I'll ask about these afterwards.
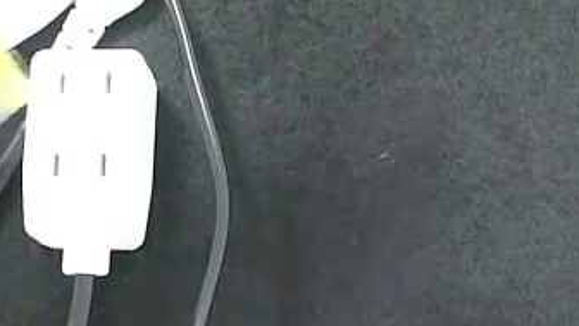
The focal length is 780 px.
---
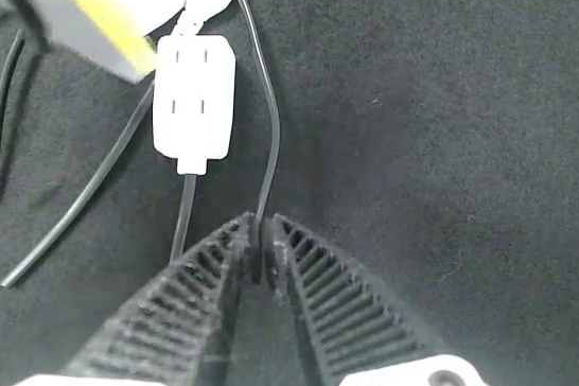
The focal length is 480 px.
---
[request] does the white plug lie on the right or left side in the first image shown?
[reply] Left
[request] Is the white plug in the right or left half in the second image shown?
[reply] Left
